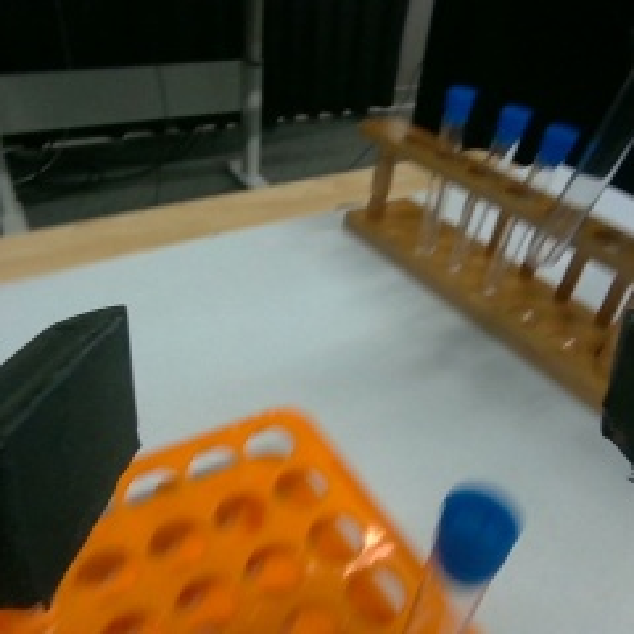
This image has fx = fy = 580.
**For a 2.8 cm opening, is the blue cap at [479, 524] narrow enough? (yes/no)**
yes

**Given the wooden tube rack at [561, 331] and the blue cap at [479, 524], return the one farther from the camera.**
the wooden tube rack

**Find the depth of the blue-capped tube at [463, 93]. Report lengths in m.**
0.35 m

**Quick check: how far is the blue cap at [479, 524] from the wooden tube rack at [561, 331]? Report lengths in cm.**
26 cm

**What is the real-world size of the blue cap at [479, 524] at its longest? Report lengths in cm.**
2 cm

